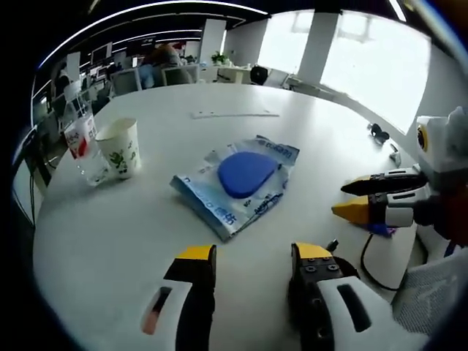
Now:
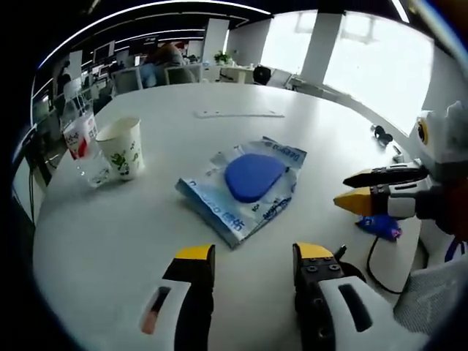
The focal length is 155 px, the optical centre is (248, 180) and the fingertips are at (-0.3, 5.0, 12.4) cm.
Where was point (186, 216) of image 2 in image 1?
[181, 212]
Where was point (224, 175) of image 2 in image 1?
[218, 172]
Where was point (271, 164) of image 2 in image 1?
[263, 162]
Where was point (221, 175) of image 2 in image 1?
[214, 172]
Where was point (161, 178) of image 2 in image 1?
[157, 176]
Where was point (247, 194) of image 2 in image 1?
[239, 190]
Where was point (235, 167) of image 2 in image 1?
[228, 164]
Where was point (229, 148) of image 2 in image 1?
[223, 146]
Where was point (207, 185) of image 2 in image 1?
[201, 182]
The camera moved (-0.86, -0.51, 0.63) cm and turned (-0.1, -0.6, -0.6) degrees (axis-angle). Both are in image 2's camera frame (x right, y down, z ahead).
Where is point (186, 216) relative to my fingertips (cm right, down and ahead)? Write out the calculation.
Match in image 1: (181, 212)
Lens distortion: small
Without the rotation = (181, 212) rotated by (0.1, 0.6, 0.6) degrees = (183, 211)
Parallax in y = 211 - 216 = -5 px, too small to triangulate
Depth by eye ≈ 17.4 cm
Right of the camera ≈ -7.5 cm
Down from the camera ≈ 4.3 cm
From the fingertips = (right, down, depth) - fingertips = (-7.5, 4.3, 17.4) - (-0.3, 5.0, 12.4) = (-7.2, -0.7, 5.0) cm
If I closed now, would that point be between the fingertips? no
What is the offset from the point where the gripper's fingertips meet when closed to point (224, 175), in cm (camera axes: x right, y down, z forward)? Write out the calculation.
Match in image 1: (218, 172)
Lens distortion: small
Without the rotation = (218, 172) rotated by (0.1, 0.6, 0.6) degrees = (220, 171)
Parallax in x = 220 - 224 = -4 px, too small to triangulate
Depth by eye ≈ 22.3 cm
Right of the camera = (x - centre x) × depth / focal length = (224 - 248) × 22.3 / 155 = -3.5 cm
Down from the camera = (y - centre y) × depth / focal length = (175 - 180) × 22.3 / 155 = -0.7 cm
From the fingertips = (right, down, depth) - fingertips = (-3.5, -0.7, 22.3) - (-0.3, 5.0, 12.4) = (-3.2, -5.7, 9.9) cm
If I closed now, would that point be between the fingertips? no
